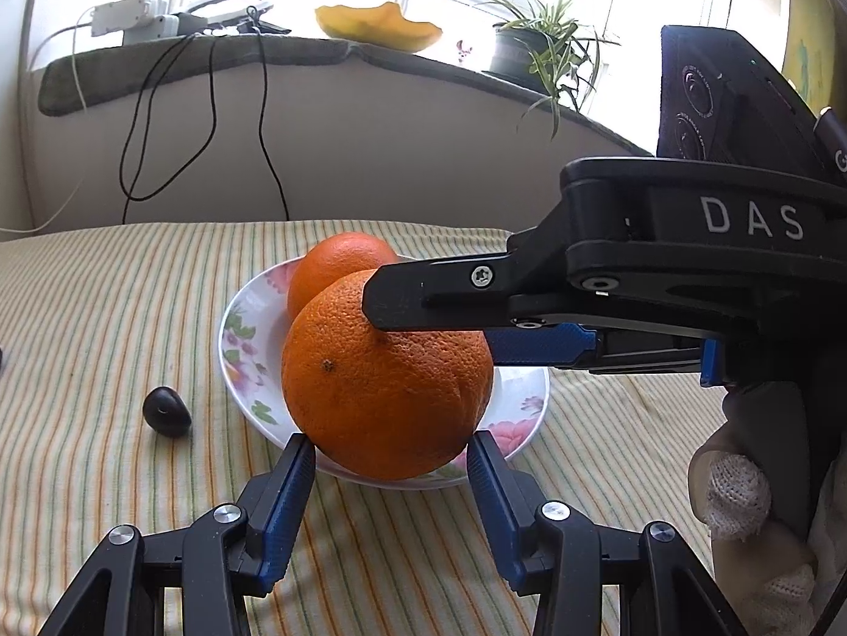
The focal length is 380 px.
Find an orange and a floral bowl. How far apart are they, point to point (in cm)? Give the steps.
Orange: at (390, 405), depth ≈ 10.3 cm
Floral bowl: at (254, 325), depth ≈ 19.2 cm
Difference in the image plane ≈ 7.8 cm
Depth difference = 19.2 - 10.3 = 8.9 cm
Distance = √(difference in the image plane² + depth difference²) = √(7.8² + 8.9²) = 11.8 cm
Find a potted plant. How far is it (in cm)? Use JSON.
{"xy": [545, 49], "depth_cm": 36.5}
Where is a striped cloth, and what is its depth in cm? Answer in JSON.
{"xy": [393, 622], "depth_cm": 11.5}
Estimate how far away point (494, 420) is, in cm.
17.9
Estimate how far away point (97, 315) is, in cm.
19.9
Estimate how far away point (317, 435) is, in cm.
11.1
